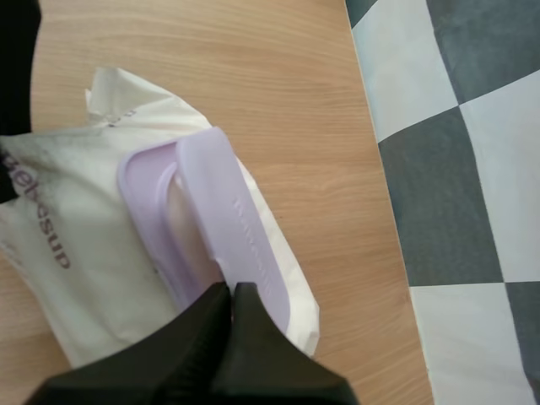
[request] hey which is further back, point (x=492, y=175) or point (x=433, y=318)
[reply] Point (x=433, y=318)
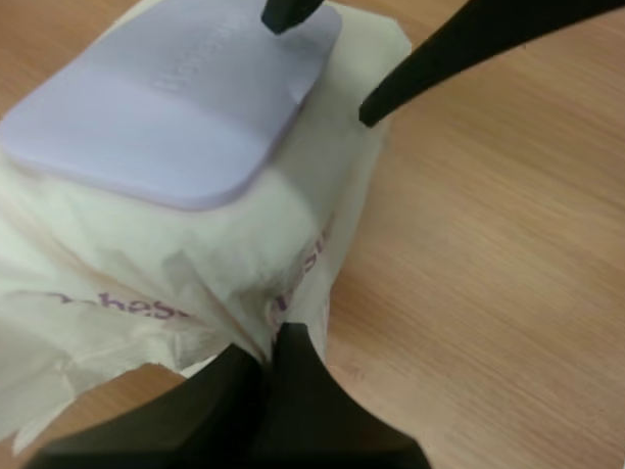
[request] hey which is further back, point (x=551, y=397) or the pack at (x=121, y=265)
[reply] Point (x=551, y=397)
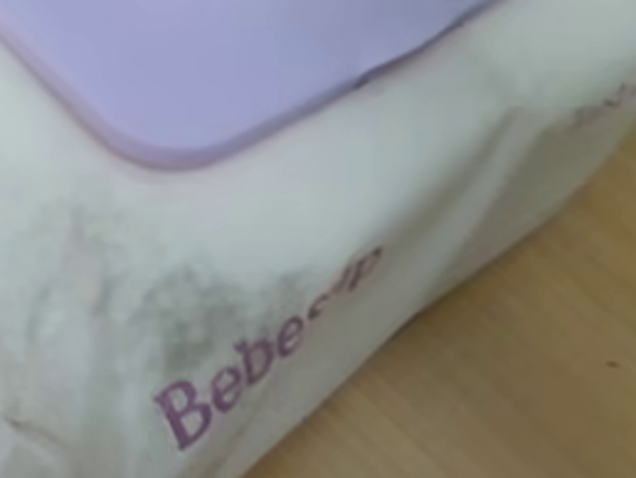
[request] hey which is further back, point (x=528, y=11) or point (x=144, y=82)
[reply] Point (x=528, y=11)
